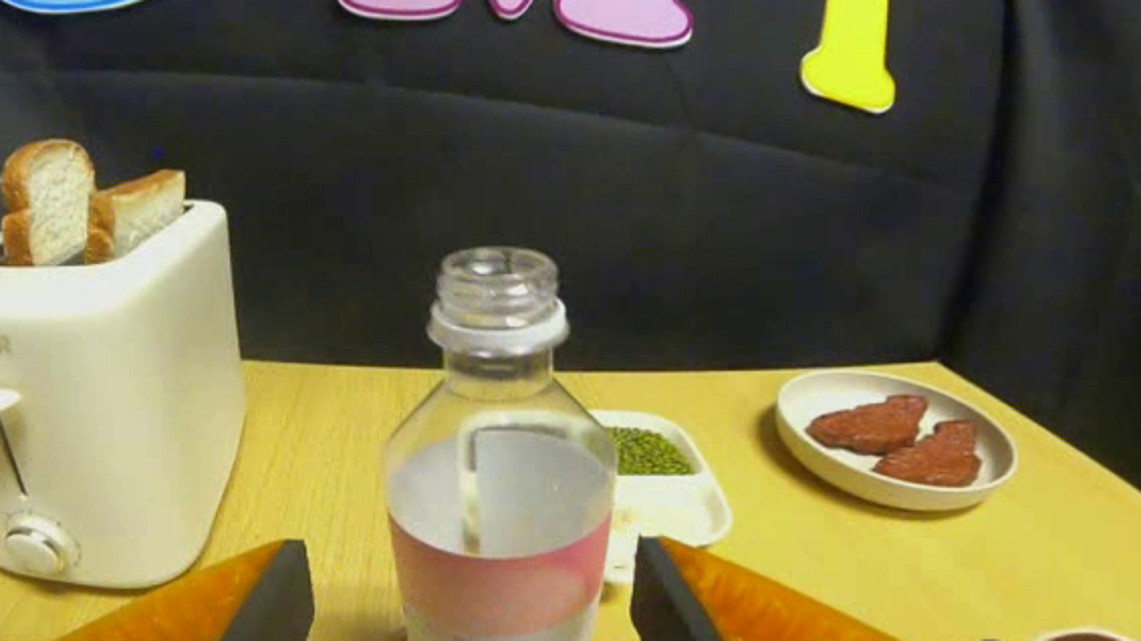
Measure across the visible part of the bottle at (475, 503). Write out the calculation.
Physical size ≈ 5.2 cm
Opposite edges: (386, 500), (614, 508)
Apparent size = √((614 - 386)² + (508 - 500)²) = 228 px
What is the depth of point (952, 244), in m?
0.77
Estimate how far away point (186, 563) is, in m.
0.25
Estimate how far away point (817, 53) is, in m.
0.63
